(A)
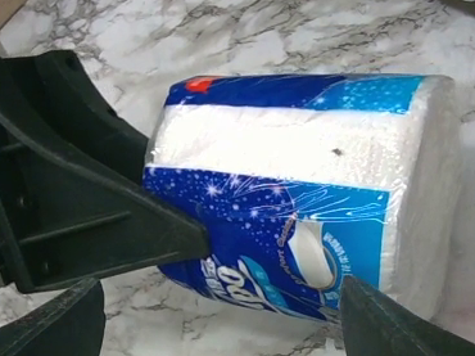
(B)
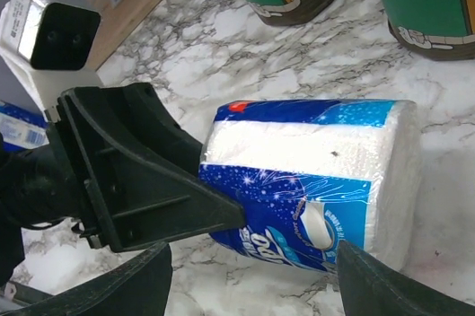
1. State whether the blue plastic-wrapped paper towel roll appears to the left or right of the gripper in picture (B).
right
